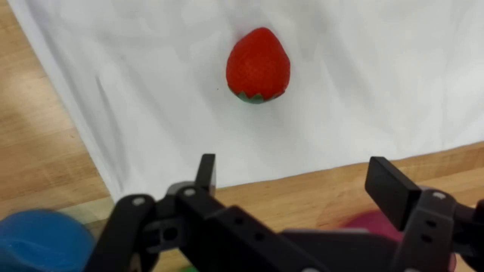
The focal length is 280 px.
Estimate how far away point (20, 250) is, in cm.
30.8
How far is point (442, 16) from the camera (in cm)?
20.1
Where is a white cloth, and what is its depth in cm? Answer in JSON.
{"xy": [151, 94], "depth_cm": 22.3}
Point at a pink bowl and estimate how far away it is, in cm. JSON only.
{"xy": [372, 223], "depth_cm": 29.7}
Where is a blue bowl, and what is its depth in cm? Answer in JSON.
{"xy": [41, 242], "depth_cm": 25.3}
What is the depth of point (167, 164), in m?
0.257
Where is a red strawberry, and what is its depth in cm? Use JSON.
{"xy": [258, 64], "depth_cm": 18.0}
